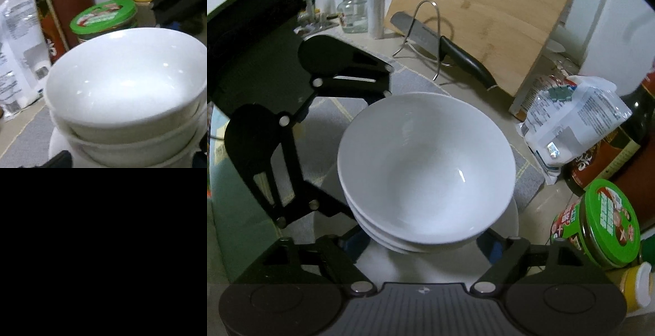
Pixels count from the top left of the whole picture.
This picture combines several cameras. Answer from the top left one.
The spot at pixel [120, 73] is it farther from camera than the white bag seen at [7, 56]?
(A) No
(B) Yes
A
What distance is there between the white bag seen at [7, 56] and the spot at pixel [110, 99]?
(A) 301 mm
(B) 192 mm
B
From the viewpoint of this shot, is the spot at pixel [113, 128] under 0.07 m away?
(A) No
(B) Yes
A
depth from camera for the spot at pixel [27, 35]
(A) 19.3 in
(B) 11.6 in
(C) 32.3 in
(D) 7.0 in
B
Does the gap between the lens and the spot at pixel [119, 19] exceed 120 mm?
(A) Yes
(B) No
A
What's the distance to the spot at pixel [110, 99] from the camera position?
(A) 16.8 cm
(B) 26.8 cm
A
